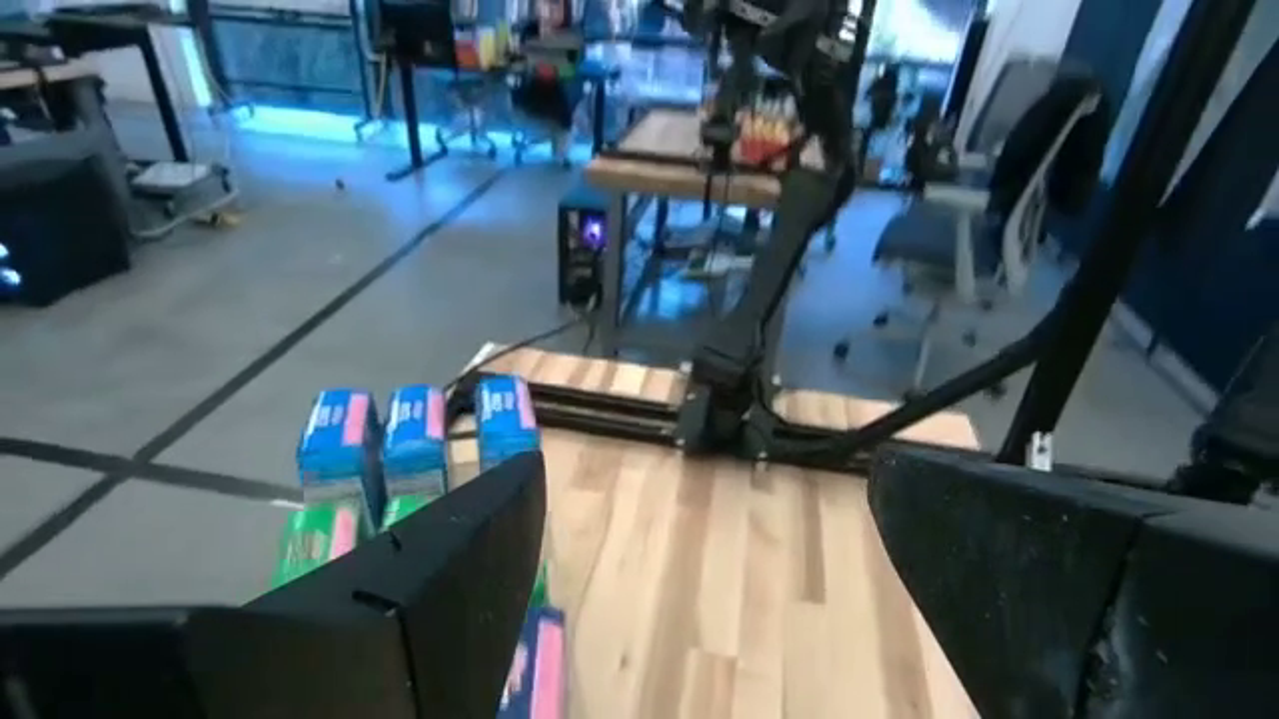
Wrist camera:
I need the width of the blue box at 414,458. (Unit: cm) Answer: 4.0 centimeters.
